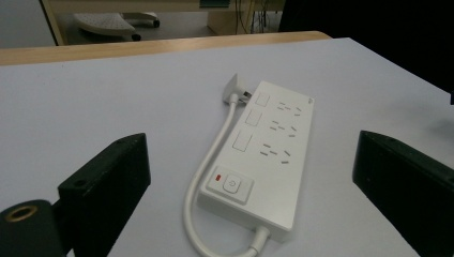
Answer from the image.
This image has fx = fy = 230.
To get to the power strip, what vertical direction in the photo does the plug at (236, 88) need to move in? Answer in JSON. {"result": "down"}
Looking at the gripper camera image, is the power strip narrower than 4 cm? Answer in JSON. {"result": false}
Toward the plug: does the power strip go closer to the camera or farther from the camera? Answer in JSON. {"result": "farther"}
